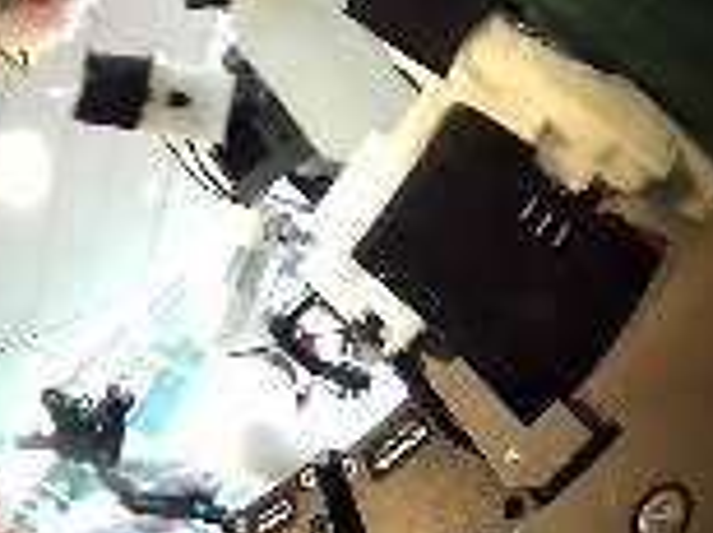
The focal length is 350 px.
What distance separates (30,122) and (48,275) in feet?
3.590

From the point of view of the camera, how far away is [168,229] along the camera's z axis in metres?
3.308

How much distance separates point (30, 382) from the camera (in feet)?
5.824

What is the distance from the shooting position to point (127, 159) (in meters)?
2.281

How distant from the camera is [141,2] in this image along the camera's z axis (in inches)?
71.09

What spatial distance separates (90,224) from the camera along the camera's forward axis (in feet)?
6.724

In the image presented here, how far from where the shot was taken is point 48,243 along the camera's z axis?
5.450 ft

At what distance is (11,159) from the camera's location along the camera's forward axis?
117.8 centimetres

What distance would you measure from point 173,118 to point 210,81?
20mm

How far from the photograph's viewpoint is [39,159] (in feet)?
4.554

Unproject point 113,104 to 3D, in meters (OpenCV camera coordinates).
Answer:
(-0.076, -0.055, 0.088)

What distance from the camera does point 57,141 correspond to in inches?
58.76

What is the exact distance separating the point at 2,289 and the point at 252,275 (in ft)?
7.204

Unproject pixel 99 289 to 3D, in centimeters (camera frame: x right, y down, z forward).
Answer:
(-211.0, 24.0, 239.2)

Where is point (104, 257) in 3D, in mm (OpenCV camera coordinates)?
(-2018, -48, 2337)
